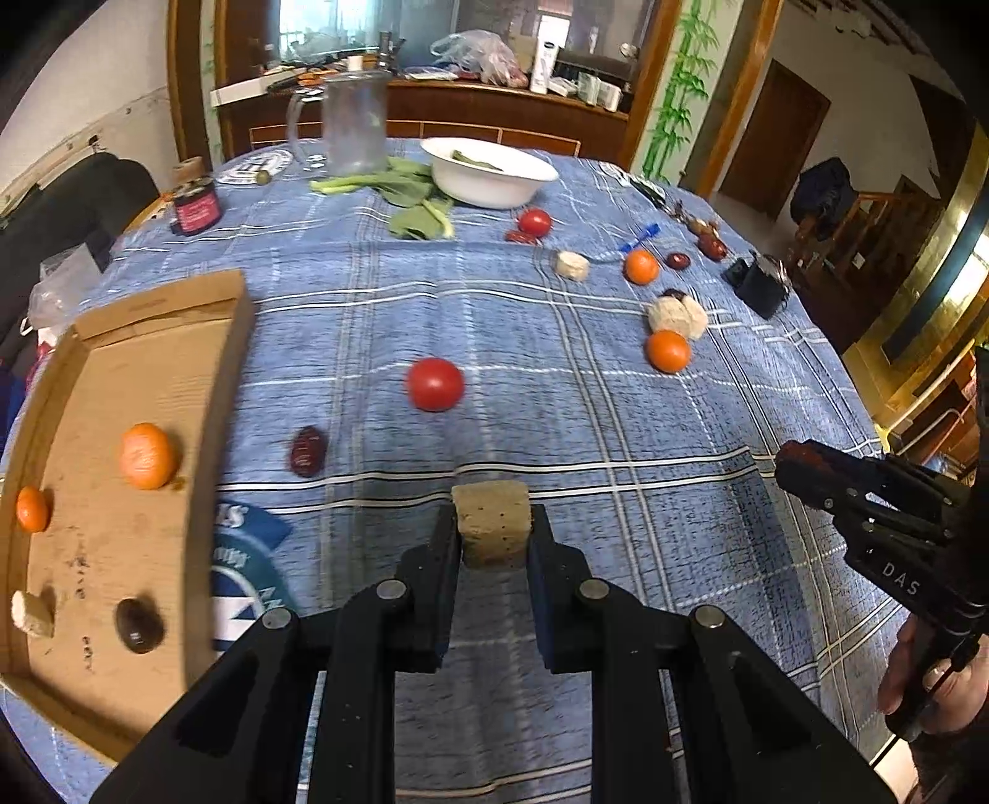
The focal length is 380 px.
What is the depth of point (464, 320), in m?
0.26
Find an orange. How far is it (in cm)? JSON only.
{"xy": [667, 350], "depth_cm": 24.7}
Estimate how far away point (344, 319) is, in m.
0.24
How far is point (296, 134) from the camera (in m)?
0.30
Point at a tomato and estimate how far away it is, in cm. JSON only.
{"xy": [434, 383], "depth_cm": 19.9}
